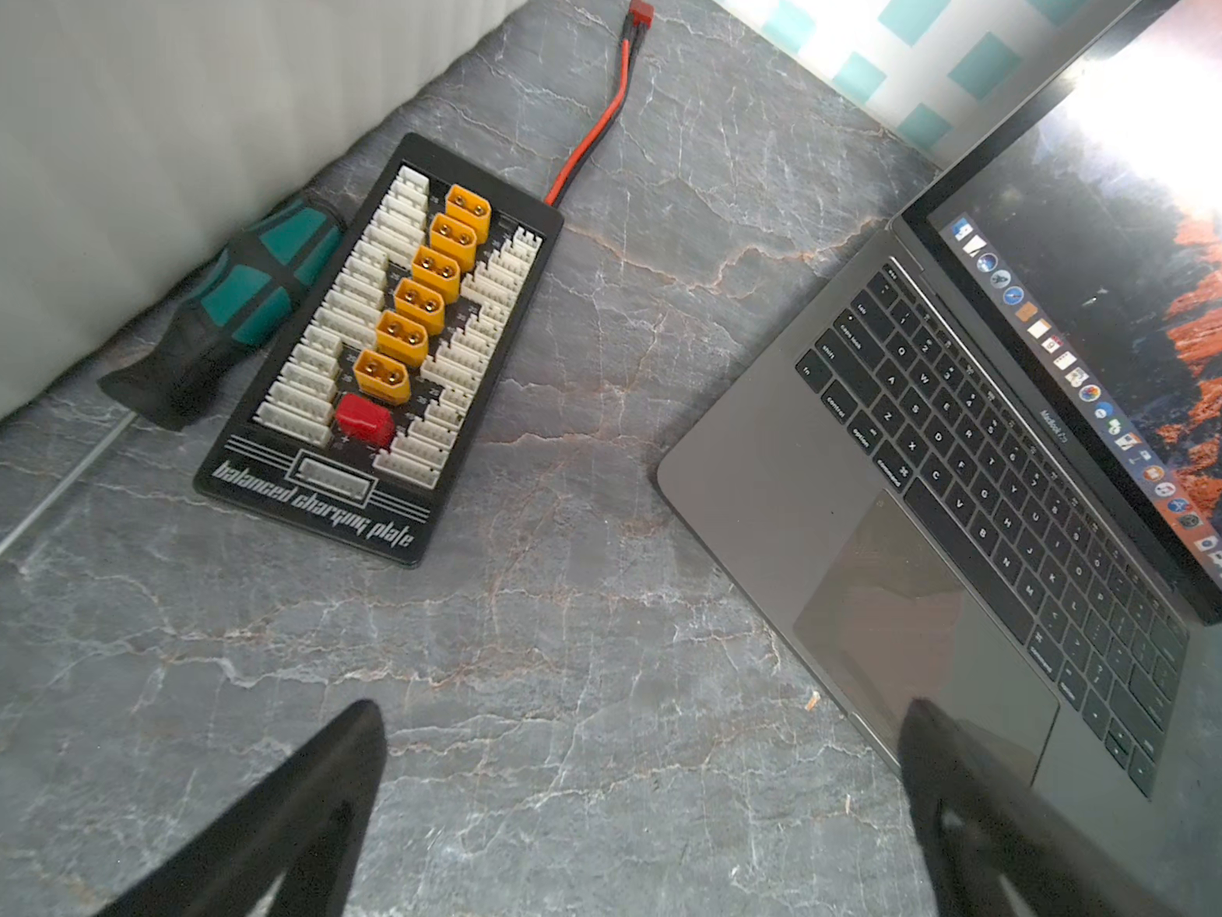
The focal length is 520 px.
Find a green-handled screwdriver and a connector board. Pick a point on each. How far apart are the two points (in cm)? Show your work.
Green-handled screwdriver: at (268, 263), depth ≈ 16.6 cm
Connector board: at (346, 438), depth ≈ 16.7 cm
Difference across the image ≈ 5.8 cm
Depth difference = 16.7 - 16.6 = 0.1 cm
Straight-line distance = sqrt(difference across the image^2 + depth difference^2) = sqrt(5.8^2 + 0.1^2) = 5.8 cm
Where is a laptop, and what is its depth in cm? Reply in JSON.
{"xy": [1037, 458], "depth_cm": 29.6}
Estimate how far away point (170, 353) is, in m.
0.156
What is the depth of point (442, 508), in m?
0.172
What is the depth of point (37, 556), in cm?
14.7
